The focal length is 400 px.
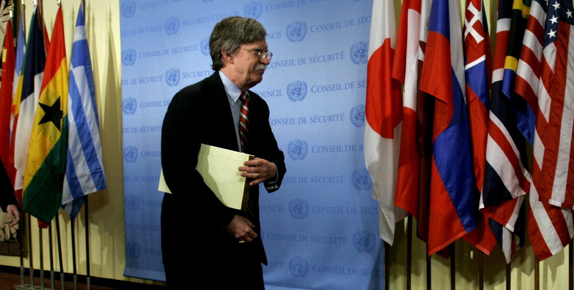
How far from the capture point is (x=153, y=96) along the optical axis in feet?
10.2

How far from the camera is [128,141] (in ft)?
10.5

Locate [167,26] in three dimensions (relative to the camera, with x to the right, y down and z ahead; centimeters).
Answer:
(-93, -93, 307)

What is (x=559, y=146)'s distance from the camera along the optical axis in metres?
1.76

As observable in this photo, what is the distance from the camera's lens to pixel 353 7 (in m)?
2.44

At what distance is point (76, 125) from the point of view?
2922mm

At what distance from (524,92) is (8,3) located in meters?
4.49

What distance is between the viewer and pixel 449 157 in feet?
6.36

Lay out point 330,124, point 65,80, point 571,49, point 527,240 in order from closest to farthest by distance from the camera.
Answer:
point 571,49
point 527,240
point 330,124
point 65,80

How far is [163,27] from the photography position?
310 cm

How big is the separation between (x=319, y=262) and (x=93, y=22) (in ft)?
9.08

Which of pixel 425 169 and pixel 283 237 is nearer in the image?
pixel 425 169

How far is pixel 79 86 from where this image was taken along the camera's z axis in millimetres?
2949

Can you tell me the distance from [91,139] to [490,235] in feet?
8.85

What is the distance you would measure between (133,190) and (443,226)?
2350mm

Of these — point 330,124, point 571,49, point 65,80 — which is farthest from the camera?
point 65,80

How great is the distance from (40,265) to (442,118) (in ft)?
10.9

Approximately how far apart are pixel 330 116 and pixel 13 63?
2795 mm

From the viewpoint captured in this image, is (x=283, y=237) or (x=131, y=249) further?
(x=131, y=249)

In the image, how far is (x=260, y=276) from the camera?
154 centimetres

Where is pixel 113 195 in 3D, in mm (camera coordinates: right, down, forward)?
(-1463, 421, 3326)

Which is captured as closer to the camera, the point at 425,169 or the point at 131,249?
the point at 425,169

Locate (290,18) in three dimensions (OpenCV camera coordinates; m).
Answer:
(0.02, -0.84, 2.64)
